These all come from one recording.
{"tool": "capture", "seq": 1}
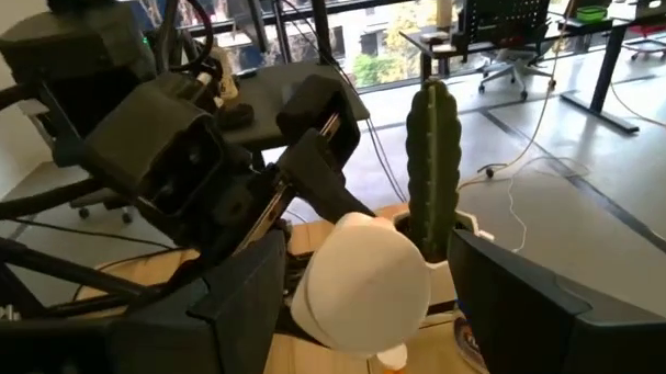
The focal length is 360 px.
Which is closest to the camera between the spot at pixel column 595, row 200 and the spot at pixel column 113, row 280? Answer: the spot at pixel column 113, row 280
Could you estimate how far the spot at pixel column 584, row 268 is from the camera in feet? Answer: 5.3 ft
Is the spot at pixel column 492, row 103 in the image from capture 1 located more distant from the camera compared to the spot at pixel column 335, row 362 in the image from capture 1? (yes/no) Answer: yes
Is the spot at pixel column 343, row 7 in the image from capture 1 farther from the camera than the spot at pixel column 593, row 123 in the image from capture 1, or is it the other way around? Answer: the spot at pixel column 343, row 7 in the image from capture 1
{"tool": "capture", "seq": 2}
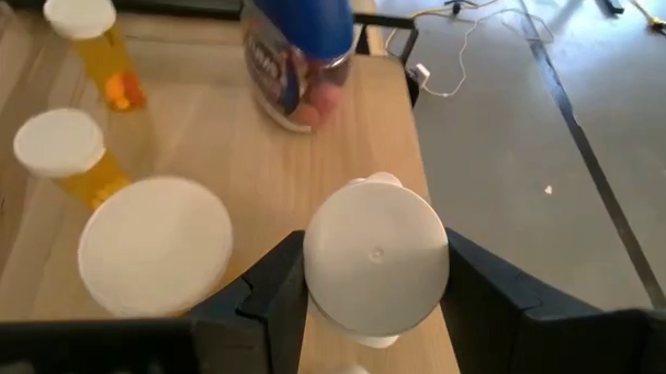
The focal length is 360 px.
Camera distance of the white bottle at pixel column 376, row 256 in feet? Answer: 0.3 ft
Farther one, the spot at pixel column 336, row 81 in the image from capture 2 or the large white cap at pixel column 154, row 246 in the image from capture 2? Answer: the spot at pixel column 336, row 81 in the image from capture 2
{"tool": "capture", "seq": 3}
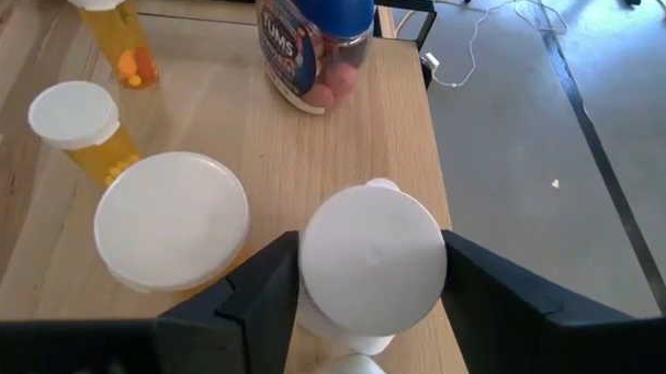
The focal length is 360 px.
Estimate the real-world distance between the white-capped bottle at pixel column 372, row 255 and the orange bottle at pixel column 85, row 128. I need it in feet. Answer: 0.4 ft
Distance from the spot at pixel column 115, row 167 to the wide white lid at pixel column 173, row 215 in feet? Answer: 0.2 ft
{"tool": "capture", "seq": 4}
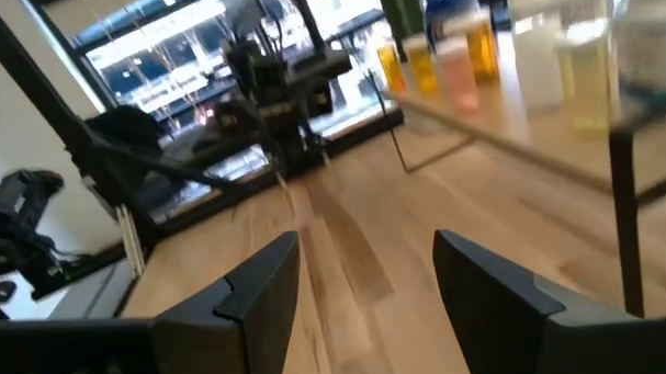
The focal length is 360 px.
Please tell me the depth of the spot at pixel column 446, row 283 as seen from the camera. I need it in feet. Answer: 0.3 ft
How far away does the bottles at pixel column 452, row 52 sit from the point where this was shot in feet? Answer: 1.0 ft
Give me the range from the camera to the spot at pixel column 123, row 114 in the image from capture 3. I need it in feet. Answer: 0.6 ft
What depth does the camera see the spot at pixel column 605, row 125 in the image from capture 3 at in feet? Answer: 5.5 ft
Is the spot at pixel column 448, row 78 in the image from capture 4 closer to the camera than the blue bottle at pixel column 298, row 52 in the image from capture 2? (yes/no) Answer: no
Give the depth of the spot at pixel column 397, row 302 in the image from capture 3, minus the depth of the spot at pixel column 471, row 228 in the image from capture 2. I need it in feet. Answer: -4.2 ft
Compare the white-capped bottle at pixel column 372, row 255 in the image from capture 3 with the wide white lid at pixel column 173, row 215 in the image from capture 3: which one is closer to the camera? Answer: the white-capped bottle
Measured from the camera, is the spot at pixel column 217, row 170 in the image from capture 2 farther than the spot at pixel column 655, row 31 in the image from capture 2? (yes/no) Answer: no
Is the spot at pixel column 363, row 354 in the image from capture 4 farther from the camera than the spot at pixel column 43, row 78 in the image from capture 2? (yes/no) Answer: no
